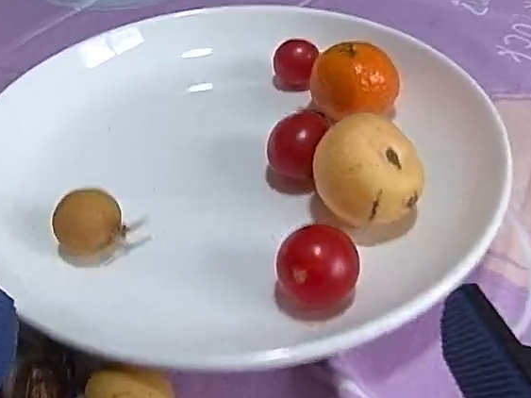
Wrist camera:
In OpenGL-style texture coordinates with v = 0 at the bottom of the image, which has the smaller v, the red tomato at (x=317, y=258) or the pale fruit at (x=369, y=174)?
The red tomato
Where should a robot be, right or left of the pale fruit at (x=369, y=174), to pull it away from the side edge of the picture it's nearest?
Left
